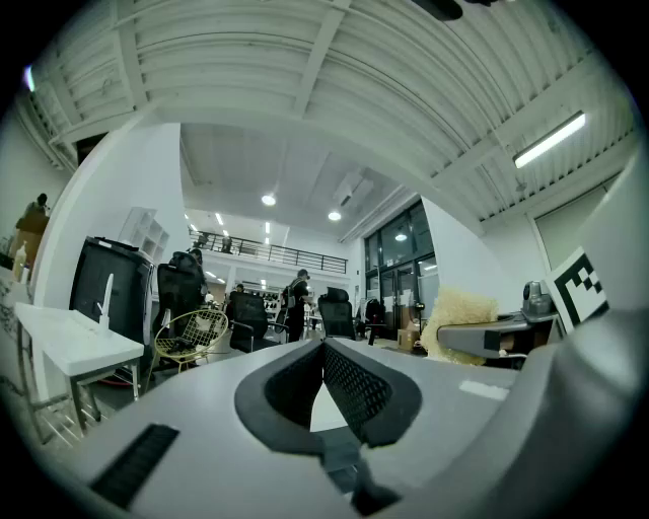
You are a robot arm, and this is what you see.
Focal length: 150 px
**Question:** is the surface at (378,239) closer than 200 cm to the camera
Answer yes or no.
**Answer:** No.

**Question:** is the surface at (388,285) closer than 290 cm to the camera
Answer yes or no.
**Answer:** No.

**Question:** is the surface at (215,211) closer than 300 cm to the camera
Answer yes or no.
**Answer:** No.

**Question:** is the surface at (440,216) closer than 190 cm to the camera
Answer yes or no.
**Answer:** No.

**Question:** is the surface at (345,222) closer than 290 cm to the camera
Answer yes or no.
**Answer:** No.

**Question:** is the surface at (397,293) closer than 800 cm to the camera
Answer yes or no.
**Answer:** Yes.

